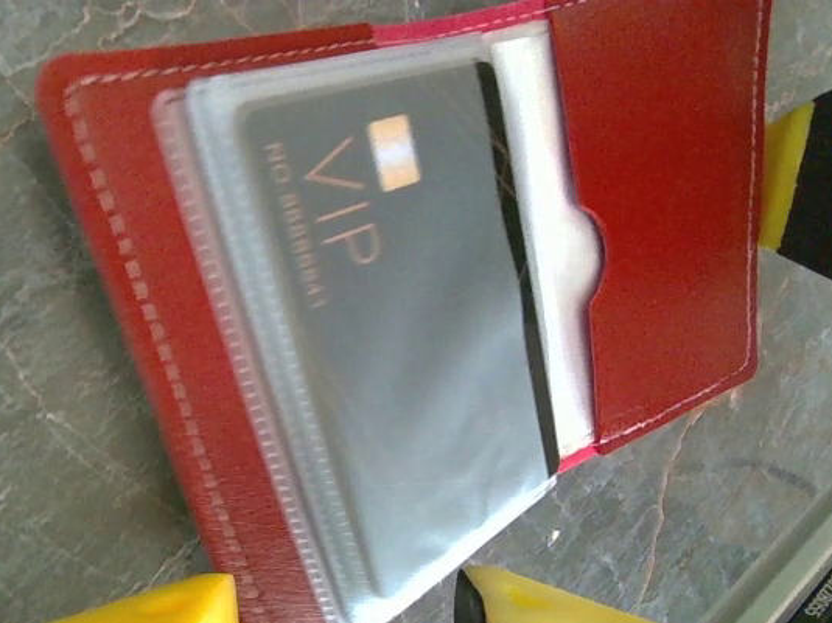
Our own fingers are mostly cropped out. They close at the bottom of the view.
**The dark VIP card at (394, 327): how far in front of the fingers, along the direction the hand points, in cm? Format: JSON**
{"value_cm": 2.6}

